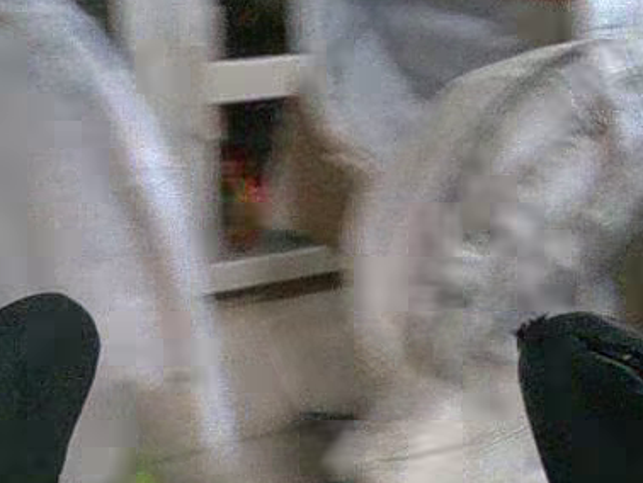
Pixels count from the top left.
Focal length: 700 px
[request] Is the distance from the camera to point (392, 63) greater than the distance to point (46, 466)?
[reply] yes
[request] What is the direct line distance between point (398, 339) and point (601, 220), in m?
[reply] 0.119 m
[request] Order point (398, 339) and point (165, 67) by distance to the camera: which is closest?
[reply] point (398, 339)
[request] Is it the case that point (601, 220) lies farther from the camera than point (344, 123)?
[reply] no
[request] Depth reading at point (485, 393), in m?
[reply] 0.375 m
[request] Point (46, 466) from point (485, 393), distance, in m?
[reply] 0.324 m
